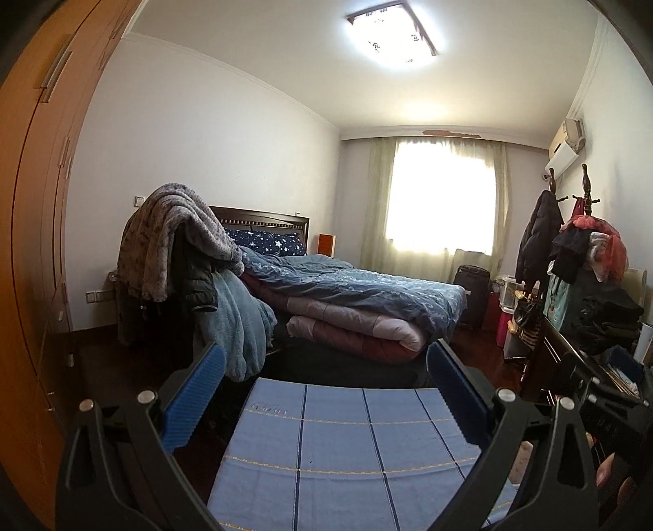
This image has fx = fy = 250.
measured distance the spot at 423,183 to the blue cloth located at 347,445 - 3.36 metres.
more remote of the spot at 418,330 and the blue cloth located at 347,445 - The spot at 418,330.
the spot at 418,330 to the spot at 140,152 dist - 2.22 metres.
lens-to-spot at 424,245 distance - 3.20 metres.
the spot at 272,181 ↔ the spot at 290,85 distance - 1.21 metres.
